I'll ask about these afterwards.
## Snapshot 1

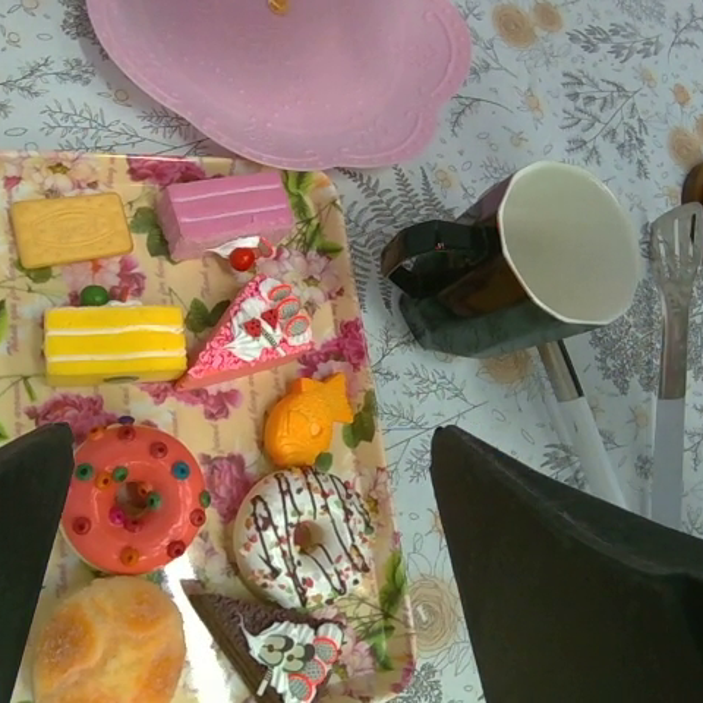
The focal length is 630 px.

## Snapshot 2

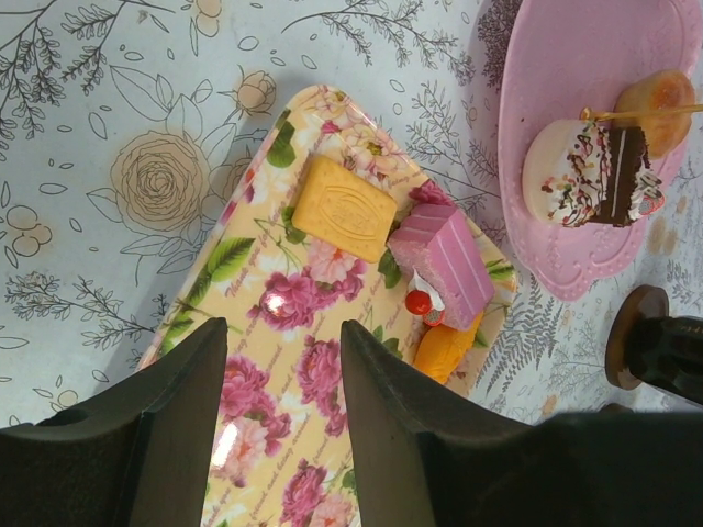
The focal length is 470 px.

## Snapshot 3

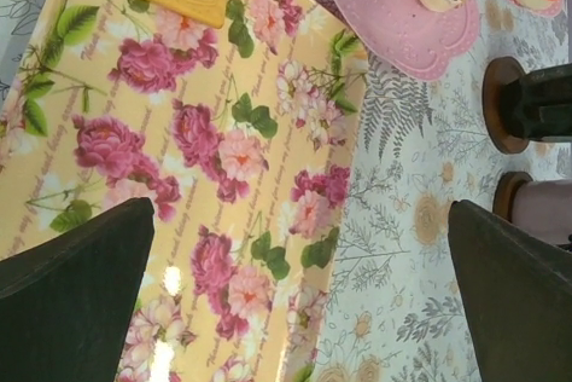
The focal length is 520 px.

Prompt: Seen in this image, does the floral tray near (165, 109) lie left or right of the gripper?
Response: left

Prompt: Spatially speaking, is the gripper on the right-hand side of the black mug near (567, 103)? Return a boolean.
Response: false

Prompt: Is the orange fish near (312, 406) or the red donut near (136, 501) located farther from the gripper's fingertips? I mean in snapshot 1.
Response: the orange fish

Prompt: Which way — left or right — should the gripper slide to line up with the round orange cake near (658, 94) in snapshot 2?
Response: right

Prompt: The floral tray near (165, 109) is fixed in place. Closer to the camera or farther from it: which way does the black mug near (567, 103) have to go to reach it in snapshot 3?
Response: closer

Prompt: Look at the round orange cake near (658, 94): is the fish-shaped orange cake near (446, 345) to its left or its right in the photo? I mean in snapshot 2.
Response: left

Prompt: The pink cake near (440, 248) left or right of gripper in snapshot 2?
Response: right

